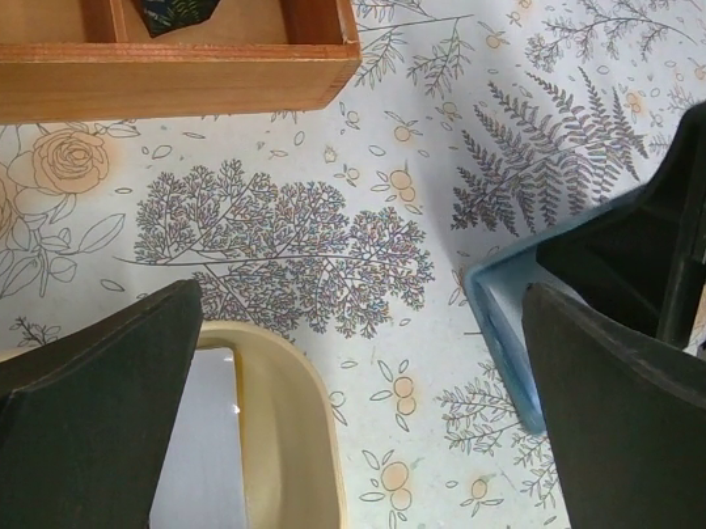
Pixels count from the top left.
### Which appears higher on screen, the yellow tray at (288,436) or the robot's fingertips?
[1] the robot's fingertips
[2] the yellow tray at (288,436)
1

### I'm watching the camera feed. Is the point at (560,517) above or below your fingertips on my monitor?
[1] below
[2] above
1

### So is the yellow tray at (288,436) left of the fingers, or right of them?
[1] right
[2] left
2

